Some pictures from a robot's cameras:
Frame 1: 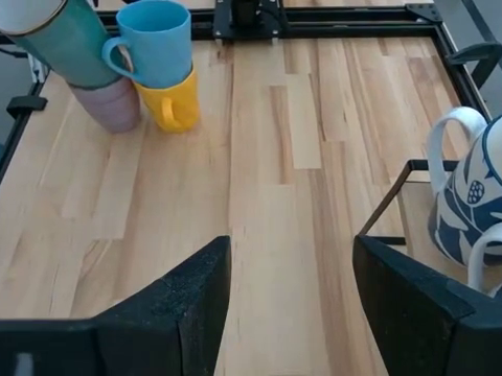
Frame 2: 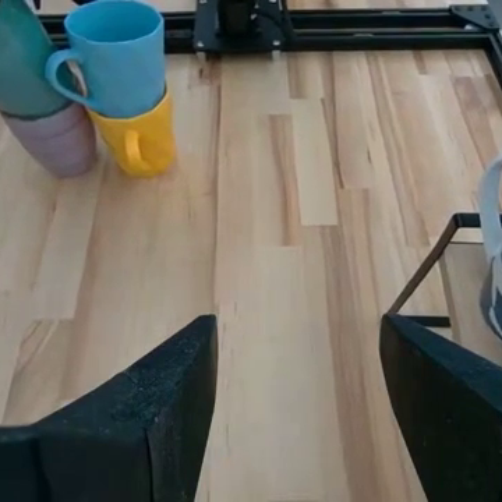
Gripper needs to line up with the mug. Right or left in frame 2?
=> left
